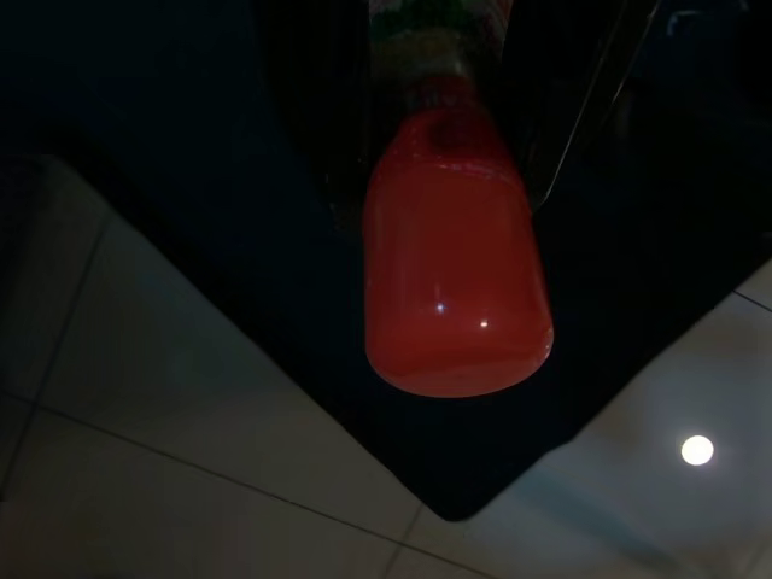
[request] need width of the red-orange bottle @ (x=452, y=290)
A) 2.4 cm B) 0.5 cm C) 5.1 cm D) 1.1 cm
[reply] A)
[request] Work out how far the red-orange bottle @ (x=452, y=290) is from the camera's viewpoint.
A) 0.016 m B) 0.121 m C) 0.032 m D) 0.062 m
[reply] D)
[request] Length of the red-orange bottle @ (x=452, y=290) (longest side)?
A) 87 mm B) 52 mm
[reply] B)
